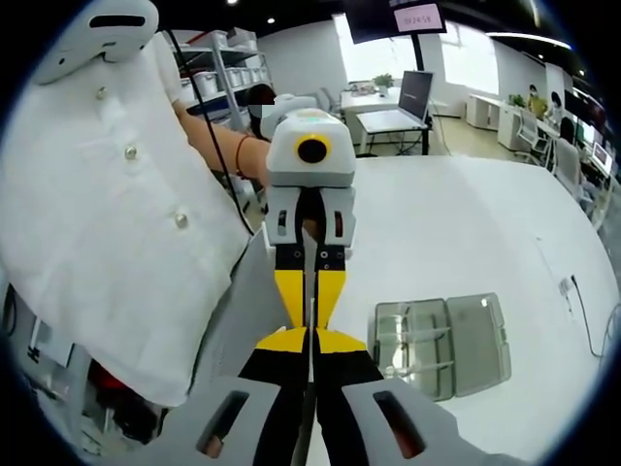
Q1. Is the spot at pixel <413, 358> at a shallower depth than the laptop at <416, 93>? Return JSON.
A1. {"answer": true}

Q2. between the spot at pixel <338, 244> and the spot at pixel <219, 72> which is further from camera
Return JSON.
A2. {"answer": "spot at pixel <219, 72>"}

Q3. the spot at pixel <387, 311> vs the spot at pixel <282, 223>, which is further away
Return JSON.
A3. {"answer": "spot at pixel <387, 311>"}

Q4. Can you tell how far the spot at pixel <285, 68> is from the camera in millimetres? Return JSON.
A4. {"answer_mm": 2891}

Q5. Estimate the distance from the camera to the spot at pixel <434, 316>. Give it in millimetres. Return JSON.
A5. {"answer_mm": 289}

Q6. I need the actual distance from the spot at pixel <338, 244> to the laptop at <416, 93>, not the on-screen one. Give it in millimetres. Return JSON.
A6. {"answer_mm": 915}

